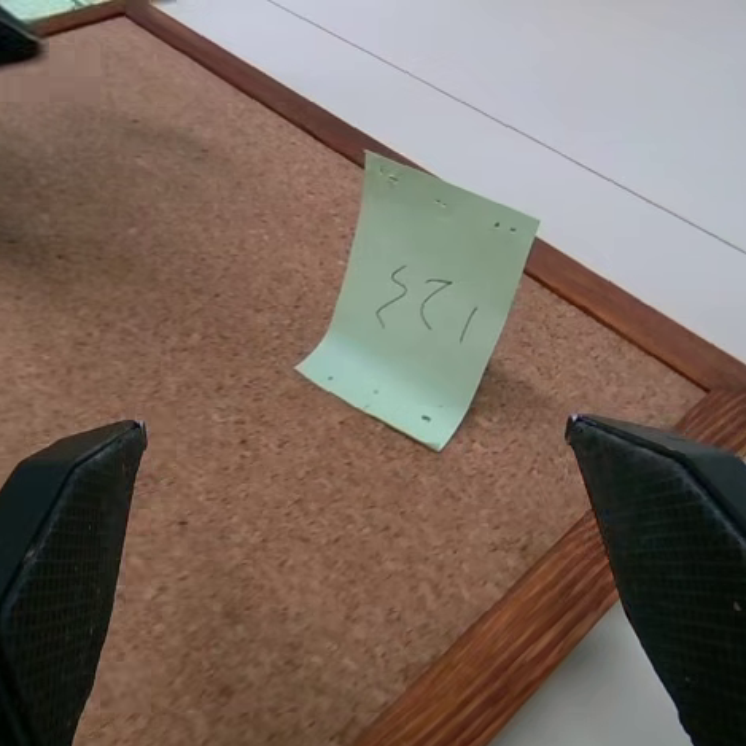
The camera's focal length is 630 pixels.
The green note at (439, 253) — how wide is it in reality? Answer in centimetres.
5

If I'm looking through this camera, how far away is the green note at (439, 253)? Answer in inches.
7

